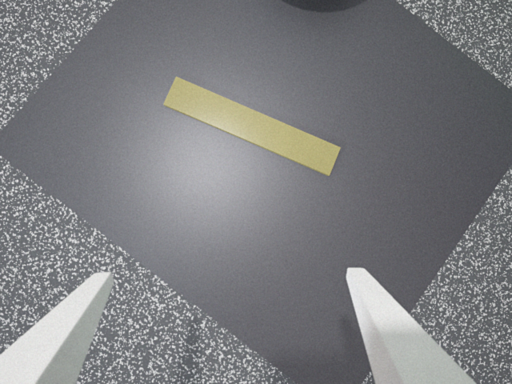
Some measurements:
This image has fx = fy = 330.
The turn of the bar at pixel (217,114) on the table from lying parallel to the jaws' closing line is 24°.
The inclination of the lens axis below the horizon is 84°.
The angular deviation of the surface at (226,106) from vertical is 90°.
